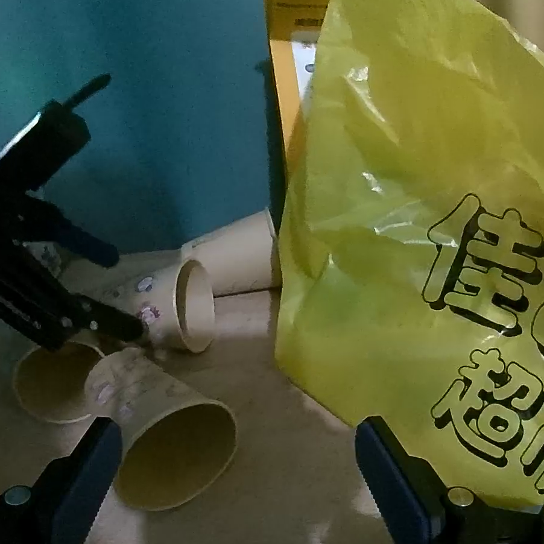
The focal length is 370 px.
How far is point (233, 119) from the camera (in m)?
0.296
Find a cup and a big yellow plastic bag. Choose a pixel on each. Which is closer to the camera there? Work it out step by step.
Cup: at (238, 253), depth ≈ 29.2 cm
Big yellow plastic bag: at (500, 231), depth ≈ 13.9 cm
Comparison: 13.9 < 29.2
Answer: big yellow plastic bag
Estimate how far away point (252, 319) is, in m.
0.308
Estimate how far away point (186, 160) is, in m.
0.337
